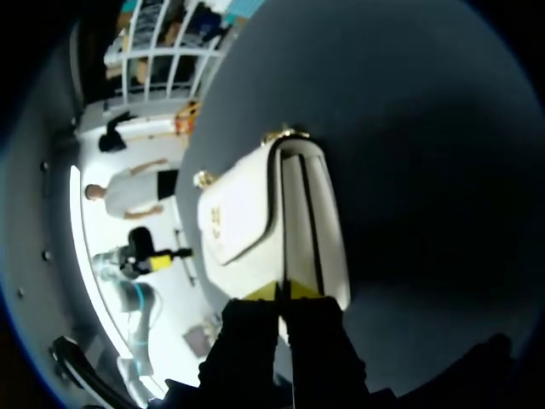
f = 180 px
How far does the spot at x=327, y=95 lie from the point of view of this shot?
[a] 0.112 metres [b] 0.051 metres [c] 0.535 metres [d] 0.245 metres
[a] 0.112 metres
please estimate depth for the spot at x=365, y=220
[a] 0.114 metres [b] 0.080 metres
[a] 0.114 metres
Which one is farther, camera-wise: the spot at x=211, y=148 or the spot at x=374, y=198?
[a] the spot at x=374, y=198 [b] the spot at x=211, y=148
[b] the spot at x=211, y=148
Tell me how far into the scene the spot at x=206, y=322 sits, measured from the camera.
[a] 2.368 metres [b] 1.559 metres
[a] 2.368 metres
At what distance from the camera does the spot at x=248, y=83 appear?
[a] 0.085 metres [b] 0.039 metres [c] 0.184 metres [d] 0.018 metres
[c] 0.184 metres
